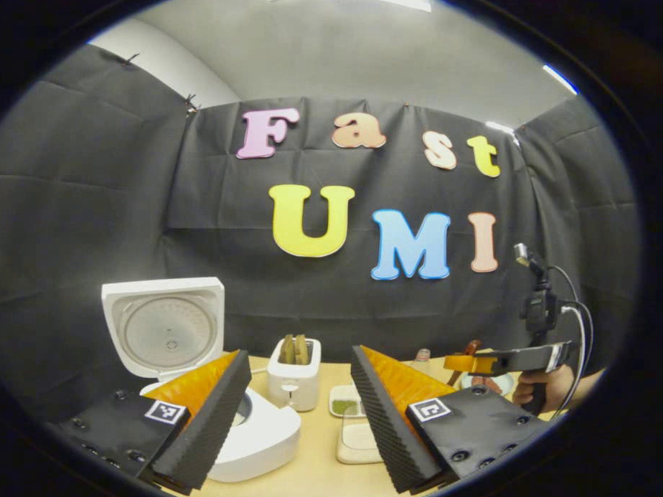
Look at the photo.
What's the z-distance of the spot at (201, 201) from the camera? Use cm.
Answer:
90.8 cm
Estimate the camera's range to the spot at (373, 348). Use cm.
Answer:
94.7 cm
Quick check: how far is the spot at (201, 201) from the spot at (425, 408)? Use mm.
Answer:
1101 mm
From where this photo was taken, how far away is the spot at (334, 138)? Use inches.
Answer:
39.0 in
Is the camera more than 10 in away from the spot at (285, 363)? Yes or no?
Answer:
yes
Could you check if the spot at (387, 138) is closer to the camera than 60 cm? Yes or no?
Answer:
no
